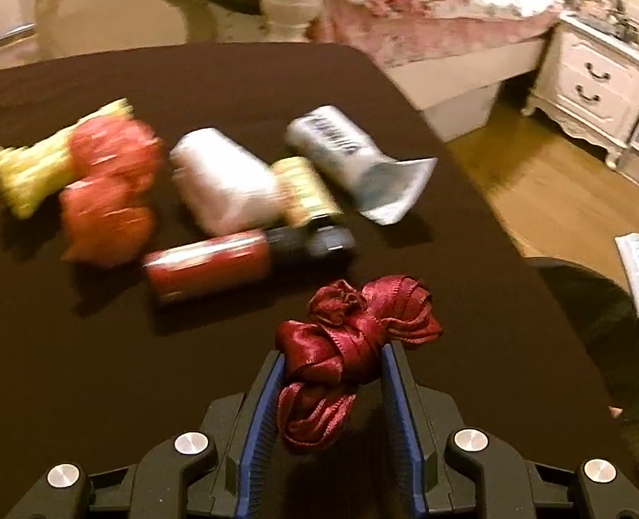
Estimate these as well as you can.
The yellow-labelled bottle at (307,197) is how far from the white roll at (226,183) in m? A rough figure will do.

Close to 0.04 meters.

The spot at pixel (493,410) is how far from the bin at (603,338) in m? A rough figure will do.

Close to 0.36 meters.

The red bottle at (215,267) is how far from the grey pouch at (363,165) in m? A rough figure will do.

Close to 0.10 meters.

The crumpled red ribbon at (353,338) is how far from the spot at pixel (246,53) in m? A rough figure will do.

Close to 0.36 meters.

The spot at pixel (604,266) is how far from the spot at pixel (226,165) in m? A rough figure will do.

Close to 1.35 meters.

